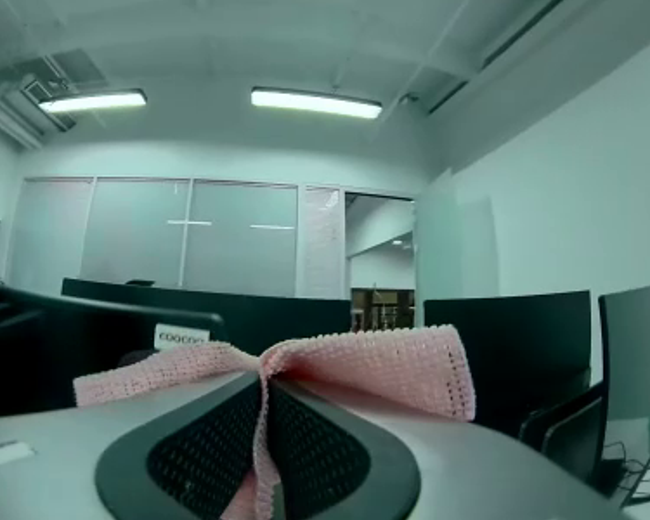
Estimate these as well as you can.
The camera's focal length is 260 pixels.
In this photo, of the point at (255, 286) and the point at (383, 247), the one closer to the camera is the point at (255, 286).
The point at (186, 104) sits 2.51 metres from the camera.
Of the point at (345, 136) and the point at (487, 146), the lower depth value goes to the point at (487, 146).
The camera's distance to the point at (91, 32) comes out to 1.30 metres.
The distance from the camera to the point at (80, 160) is 2.10 metres.
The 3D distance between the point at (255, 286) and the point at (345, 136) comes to 2.07 metres.
